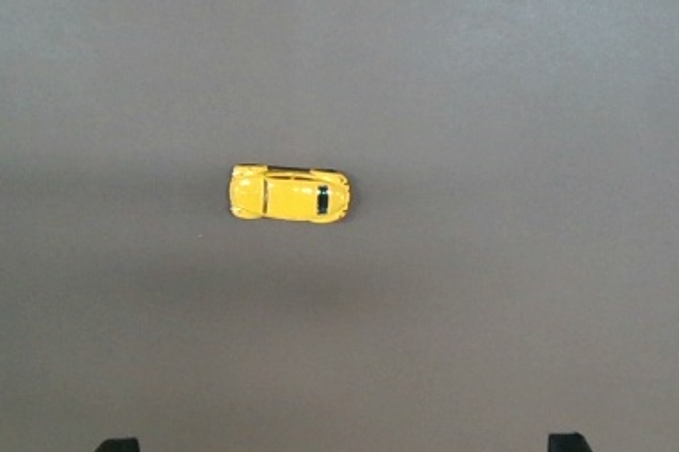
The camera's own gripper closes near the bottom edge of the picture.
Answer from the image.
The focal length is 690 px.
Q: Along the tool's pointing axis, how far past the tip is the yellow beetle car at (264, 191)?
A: 42.9 centimetres
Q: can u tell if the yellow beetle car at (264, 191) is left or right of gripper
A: left
